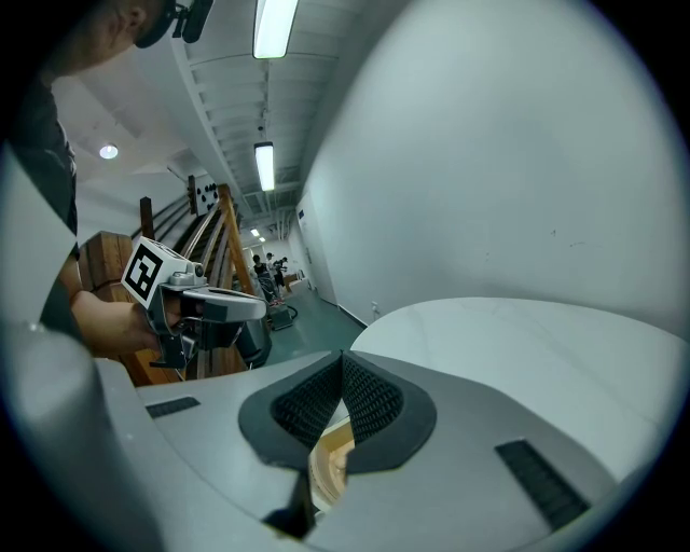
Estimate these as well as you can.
In this image, the depth of the spot at (358, 404) is roughly 8 cm.
In this photo, of the spot at (315, 212) and the spot at (270, 209), the one closer to the camera is the spot at (315, 212).
The distance from the camera to the spot at (290, 217) is 386 cm.
In this image, the depth of the spot at (301, 308) is roughly 325 cm.
Along the camera's viewing axis, the spot at (244, 181) is 229 cm out.
